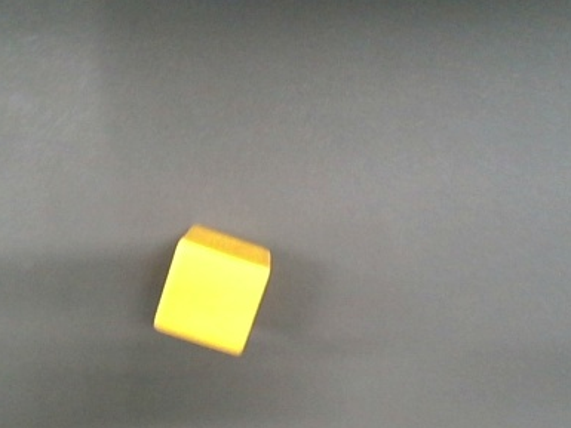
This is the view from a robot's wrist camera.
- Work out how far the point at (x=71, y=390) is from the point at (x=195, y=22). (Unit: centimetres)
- ~23.5 centimetres
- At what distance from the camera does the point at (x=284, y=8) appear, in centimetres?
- ~32.7 centimetres
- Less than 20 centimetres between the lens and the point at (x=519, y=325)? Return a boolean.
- false
